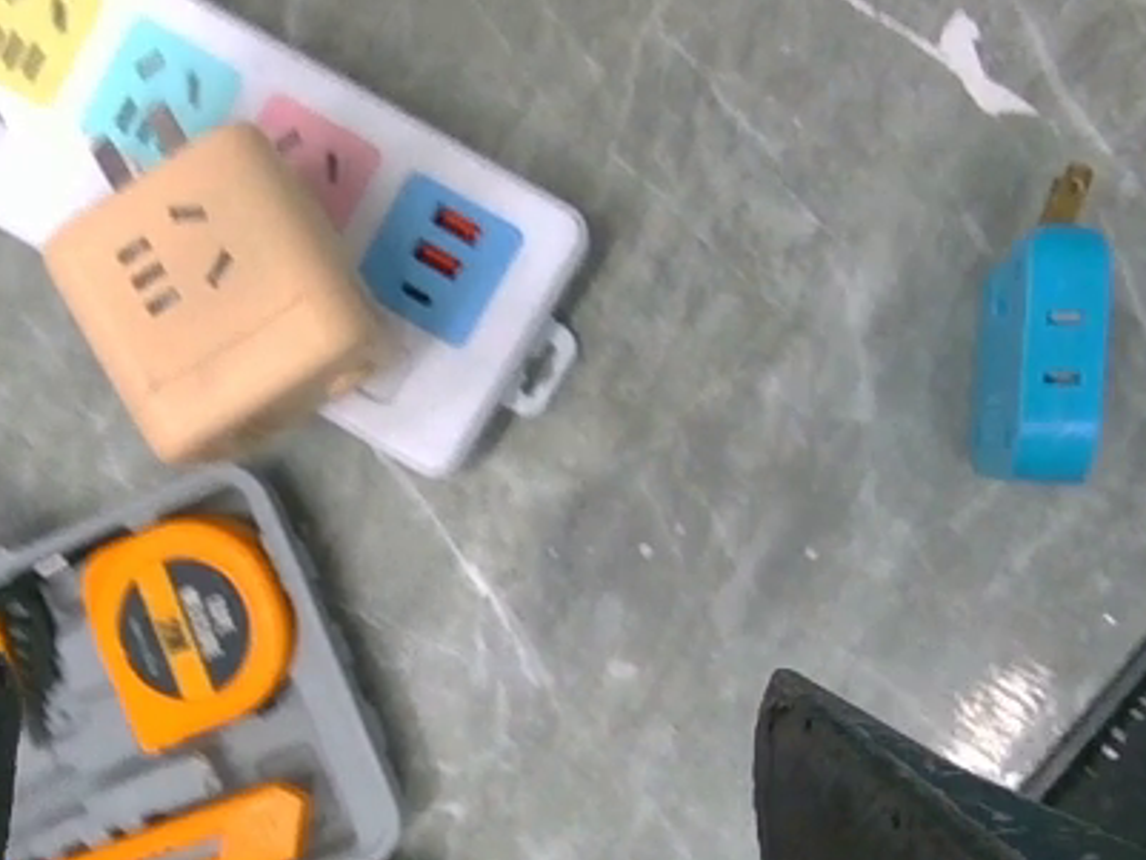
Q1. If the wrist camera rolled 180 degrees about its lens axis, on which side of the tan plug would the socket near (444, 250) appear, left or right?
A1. Left

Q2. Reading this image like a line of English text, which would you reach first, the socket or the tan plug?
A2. The tan plug

